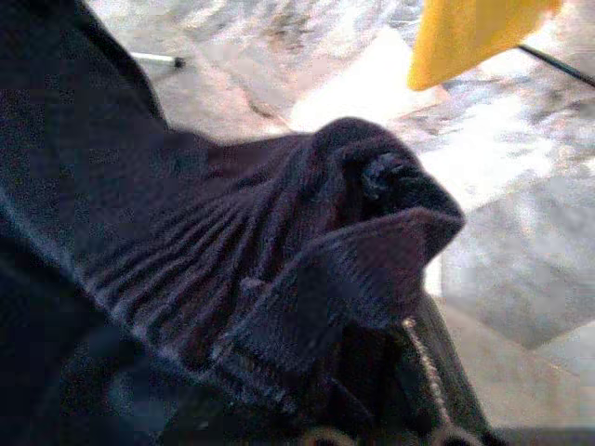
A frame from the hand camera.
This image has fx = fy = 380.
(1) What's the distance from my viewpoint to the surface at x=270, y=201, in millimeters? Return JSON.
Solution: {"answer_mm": 77}
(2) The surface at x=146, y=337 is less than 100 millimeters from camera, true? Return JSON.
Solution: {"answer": true}
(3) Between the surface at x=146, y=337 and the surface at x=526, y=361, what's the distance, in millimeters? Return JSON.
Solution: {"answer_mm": 807}
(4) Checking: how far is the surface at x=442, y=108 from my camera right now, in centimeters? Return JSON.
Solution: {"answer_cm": 94.3}
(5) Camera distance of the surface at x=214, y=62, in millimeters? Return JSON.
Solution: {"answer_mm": 1014}
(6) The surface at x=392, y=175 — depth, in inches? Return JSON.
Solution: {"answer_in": 2.7}
